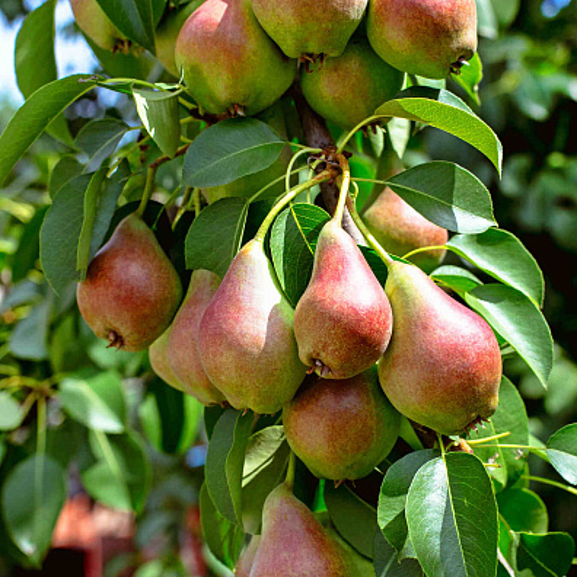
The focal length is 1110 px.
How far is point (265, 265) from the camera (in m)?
0.611
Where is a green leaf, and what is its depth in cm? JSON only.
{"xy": [456, 531], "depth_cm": 56.8}
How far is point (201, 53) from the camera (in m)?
0.641
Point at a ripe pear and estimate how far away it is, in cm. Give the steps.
Location: (437, 356)
Endpoints: (401, 263), (466, 429)
Apparent size = √((466 − 401)² + (429 − 263)²) = 178 px
Actual size ≈ 9.3 cm
Depth = focal length × actual size ÷ apparent size = 1110 × 9.3 ÷ 178 = 58.0 cm
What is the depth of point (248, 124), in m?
0.651
